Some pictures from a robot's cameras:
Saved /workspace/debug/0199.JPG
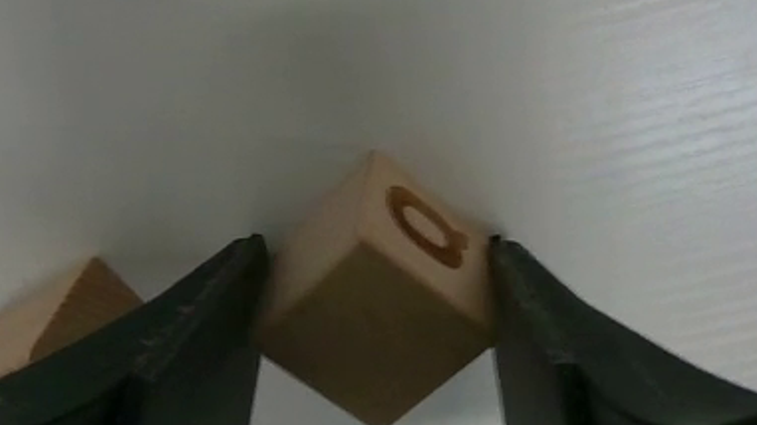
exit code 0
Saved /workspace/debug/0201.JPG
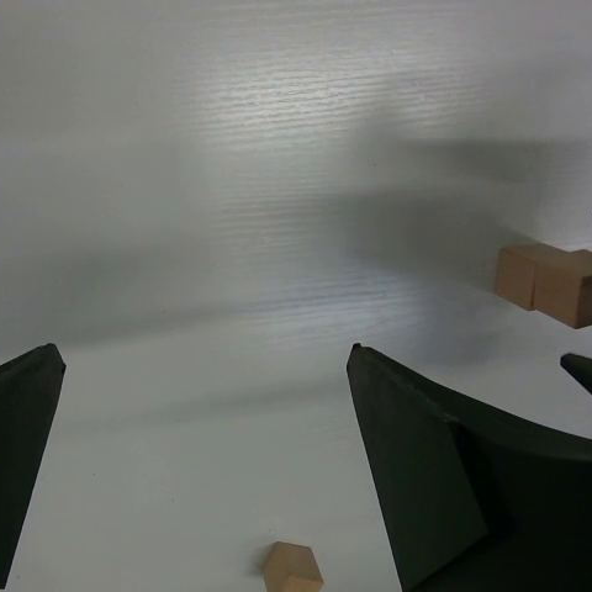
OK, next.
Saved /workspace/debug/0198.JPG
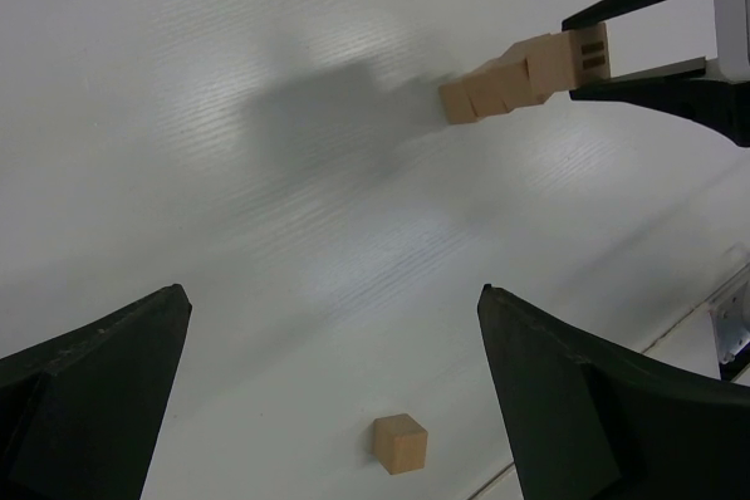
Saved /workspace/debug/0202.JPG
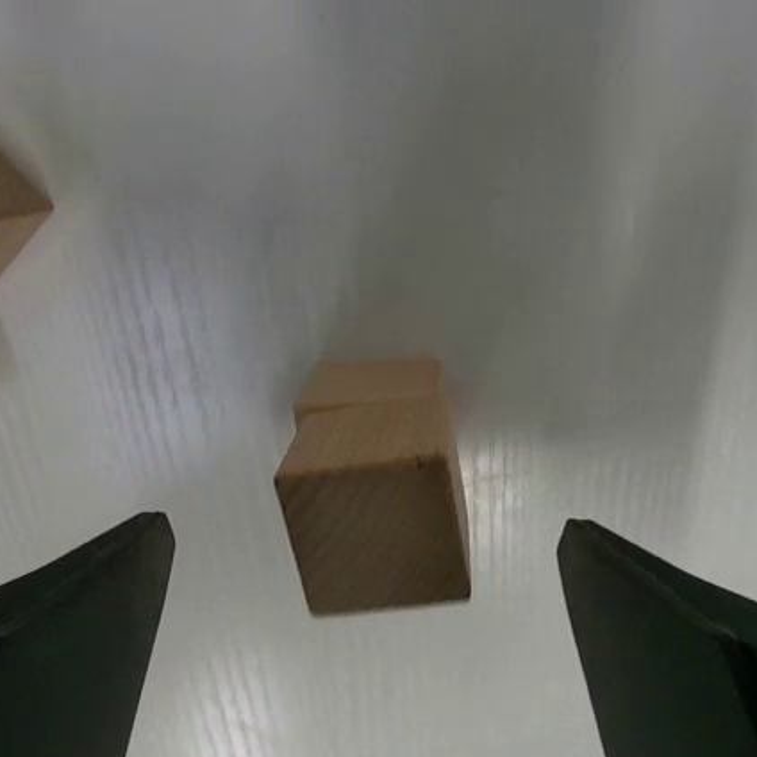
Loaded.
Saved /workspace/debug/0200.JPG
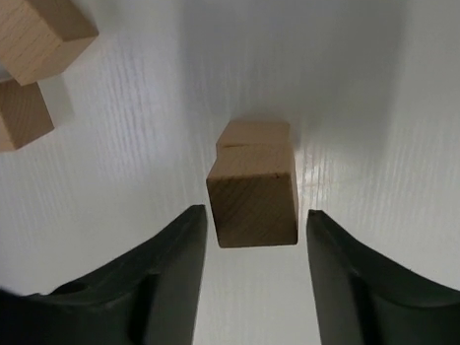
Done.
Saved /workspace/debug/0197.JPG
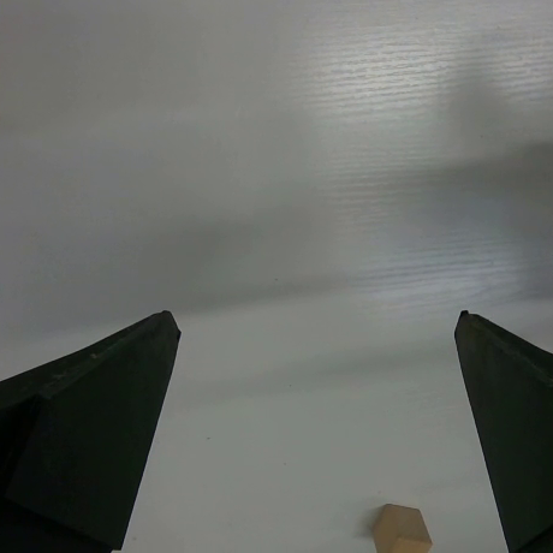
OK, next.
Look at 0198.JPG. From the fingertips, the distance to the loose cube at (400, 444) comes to 9.7 in.
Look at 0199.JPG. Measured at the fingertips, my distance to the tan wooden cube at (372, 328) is 1.1 in.
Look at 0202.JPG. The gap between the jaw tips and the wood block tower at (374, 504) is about 1.4 in.
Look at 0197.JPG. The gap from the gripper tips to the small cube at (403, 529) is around 10.2 in.
